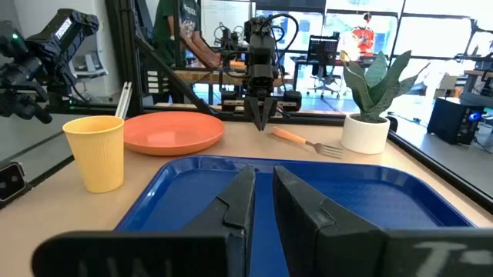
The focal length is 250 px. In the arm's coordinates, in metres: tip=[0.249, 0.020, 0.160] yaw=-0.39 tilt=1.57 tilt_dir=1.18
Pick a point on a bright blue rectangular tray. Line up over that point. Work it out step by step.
Bright blue rectangular tray: at (389, 197)
Spot straight below the gripper: below the image
Gap right in the image ≈ 0.234 m
Gap up in the image ≈ 0.256 m
Image right, in the arm's axes = (cos(yaw), sin(yaw)) = (cos(-0.39), sin(-0.39)) = (0.925, -0.380)
Image up, in the arm's axes = (-sin(yaw), cos(yaw)) = (0.380, 0.925)
Move = gap right · image right + gap up · image up = 0.234 · (0.925, -0.380) + 0.256 · (0.380, 0.925) = (0.314, 0.148) m
New position = tip + move = (0.249, 0.020) + (0.314, 0.148) = (0.563, 0.168) m
Distance to move = √(0.314² + 0.148²) = 0.347 m
Lined up already (within 0.02 m)? 0.347 ≥ 0.02, so no
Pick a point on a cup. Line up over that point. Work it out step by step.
Cup: at (105, 153)
Spot straight below the gripper: below the image
Gap right in the image ≈ -0.211 m
Gap up in the image ≈ 0.238 m
Image right, in the arm's axes = (cos(yaw), sin(yaw)) = (cos(-0.39), sin(-0.39)) = (0.925, -0.380)
Image up, in the arm's axes = (-sin(yaw), cos(yaw)) = (0.380, 0.925)
Move = gap right · image right + gap up · image up = -0.211 · (0.925, -0.380) + 0.238 · (0.380, 0.925) = (-0.105, 0.300) m
New position = tip + move = (0.249, 0.020) + (-0.105, 0.300) = (0.144, 0.320) m
Distance to move = √((-0.105)² + 0.300²) = 0.318 m
Lined up already (within 0.02 m)? 0.318 ≥ 0.02, so no
